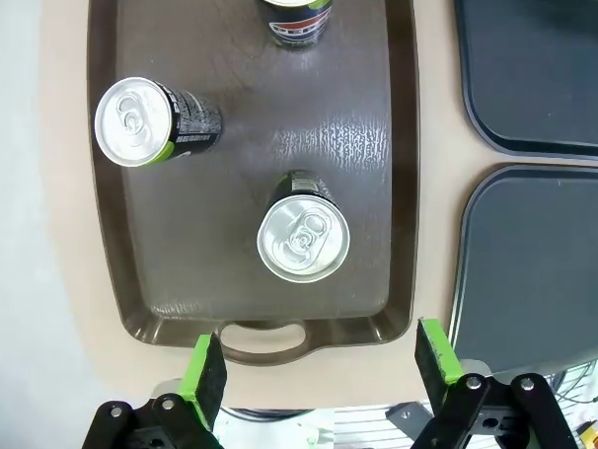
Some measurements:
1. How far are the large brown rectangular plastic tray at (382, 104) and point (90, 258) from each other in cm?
32.9 centimetres
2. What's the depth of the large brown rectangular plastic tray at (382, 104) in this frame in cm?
28.9 centimetres
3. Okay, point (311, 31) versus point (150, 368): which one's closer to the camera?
point (311, 31)
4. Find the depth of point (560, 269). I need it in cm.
33.0 centimetres
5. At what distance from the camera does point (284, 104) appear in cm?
29.1 centimetres
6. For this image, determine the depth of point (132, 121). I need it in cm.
18.4 centimetres
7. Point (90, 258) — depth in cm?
33.6 centimetres
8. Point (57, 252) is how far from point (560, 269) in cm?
57.2 centimetres
